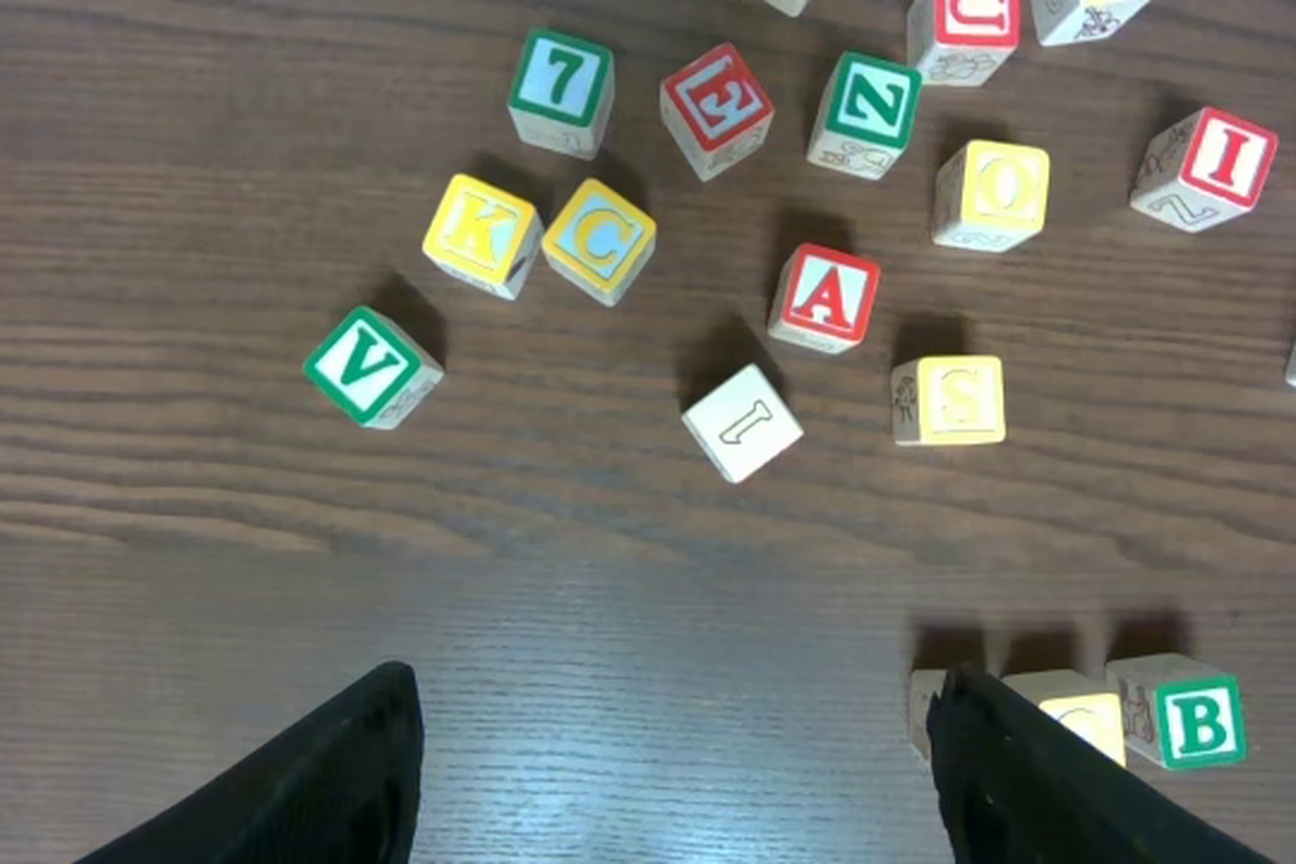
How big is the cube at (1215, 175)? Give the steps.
Real span ≈ 4.1 cm
Edges: (1148, 149), (1259, 193)
Apparent span = √((1259 − 1148)² + (193 − 149)²) = 119 px
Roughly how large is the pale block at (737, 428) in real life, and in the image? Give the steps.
Real span ≈ 3.0 cm
Edges: (707, 451), (778, 398)
Apparent span = √((778 − 707)² + (451 − 398)²) = 89 px
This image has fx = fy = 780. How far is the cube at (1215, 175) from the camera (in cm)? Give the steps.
Depth = focal length × real span / apparent span = 780 × 4.1 / 119 = 26.9 cm
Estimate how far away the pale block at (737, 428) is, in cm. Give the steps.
Depth = focal length × real span / apparent span = 780 × 3.0 / 89 = 26.3 cm
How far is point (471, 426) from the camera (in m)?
0.292
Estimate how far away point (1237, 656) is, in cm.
30.0
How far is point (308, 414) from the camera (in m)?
0.289
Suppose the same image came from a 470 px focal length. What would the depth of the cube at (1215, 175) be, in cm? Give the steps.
Depth = focal length × real span / apparent span = 470 × 4.1 / 119 = 16.2 cm
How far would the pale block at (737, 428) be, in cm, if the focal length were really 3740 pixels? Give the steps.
Depth = focal length × real span / apparent span = 3740 × 3.0 / 89 = 126.1 cm
